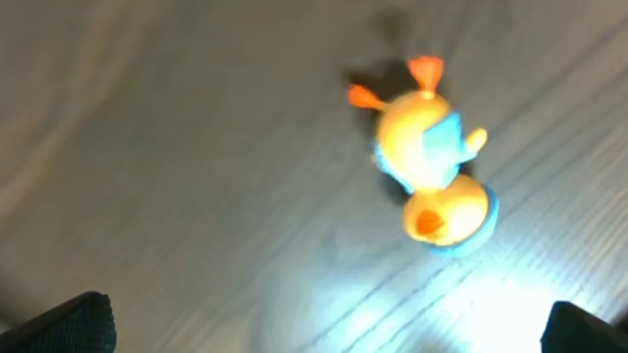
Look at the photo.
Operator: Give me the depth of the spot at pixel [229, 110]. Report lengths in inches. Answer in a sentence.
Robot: Judging by eye, the spot at pixel [229, 110] is 12.0 in from the camera.
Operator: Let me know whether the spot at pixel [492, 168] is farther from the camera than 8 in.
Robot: Yes
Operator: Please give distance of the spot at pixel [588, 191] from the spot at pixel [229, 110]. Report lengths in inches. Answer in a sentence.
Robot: The direct distance between the spot at pixel [588, 191] and the spot at pixel [229, 110] works out to 9.8 in.
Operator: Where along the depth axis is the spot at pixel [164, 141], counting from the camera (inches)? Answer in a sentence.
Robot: The camera depth at the spot at pixel [164, 141] is 12.3 in.
